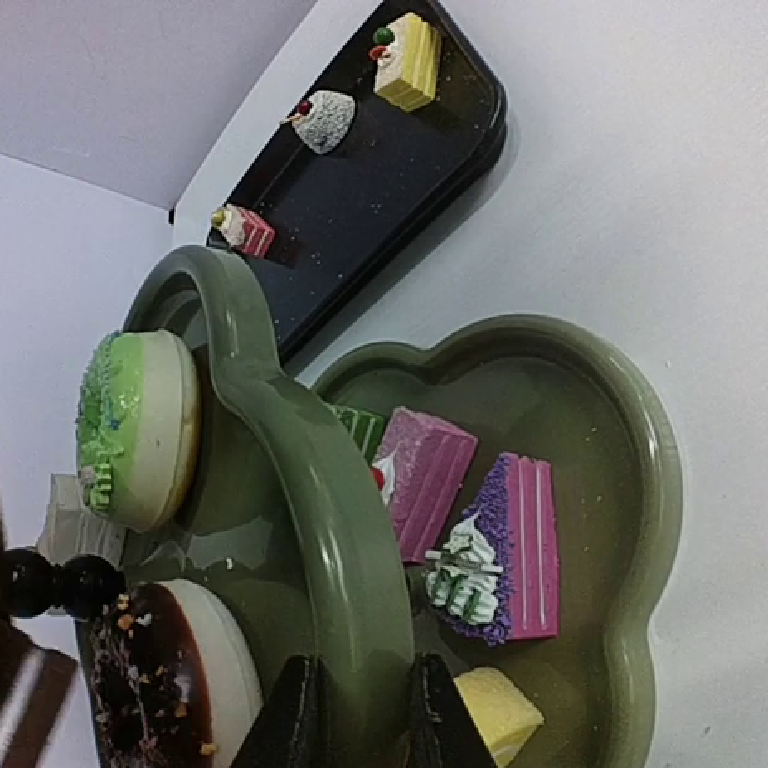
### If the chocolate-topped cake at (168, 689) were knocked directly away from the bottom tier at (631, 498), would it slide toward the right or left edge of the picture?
Left

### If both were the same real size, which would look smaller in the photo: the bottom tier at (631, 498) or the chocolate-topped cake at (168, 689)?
The bottom tier

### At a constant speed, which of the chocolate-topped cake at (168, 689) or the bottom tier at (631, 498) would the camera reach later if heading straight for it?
The bottom tier

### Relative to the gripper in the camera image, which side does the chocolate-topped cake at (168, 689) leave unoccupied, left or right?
Right

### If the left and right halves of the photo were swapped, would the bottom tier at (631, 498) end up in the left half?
Yes

